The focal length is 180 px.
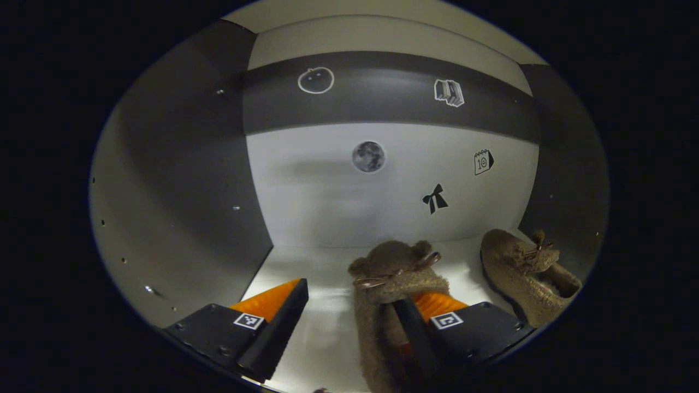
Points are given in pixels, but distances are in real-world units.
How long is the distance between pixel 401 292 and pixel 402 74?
25.4 cm

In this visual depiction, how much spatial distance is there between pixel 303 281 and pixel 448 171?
22.2 cm

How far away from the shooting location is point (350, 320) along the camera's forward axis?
14.7cm

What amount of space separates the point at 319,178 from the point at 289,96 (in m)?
0.127

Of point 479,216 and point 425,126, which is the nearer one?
point 425,126

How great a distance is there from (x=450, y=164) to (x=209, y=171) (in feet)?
0.933

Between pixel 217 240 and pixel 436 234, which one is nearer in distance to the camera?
pixel 217 240

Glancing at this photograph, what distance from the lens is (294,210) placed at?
0.244 meters

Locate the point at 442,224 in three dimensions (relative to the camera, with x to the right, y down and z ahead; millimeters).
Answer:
(144, 43, 239)

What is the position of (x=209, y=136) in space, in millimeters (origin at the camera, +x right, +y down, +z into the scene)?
(-145, -75, 126)

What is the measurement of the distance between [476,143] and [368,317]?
259 millimetres

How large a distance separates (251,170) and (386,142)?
0.187m

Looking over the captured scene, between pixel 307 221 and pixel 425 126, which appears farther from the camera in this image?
pixel 307 221

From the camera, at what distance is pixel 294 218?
25.0 cm

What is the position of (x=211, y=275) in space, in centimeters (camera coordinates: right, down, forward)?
(-14.1, 8.8, 12.1)

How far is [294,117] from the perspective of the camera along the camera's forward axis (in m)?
0.183

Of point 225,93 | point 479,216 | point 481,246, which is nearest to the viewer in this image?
point 225,93

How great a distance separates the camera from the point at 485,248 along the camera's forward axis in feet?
0.566

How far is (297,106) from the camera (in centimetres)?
17.7

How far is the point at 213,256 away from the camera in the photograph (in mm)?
132

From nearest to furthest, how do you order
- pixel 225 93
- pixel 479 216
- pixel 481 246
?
1. pixel 225 93
2. pixel 481 246
3. pixel 479 216

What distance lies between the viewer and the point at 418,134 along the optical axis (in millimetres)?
184

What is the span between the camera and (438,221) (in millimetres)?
237
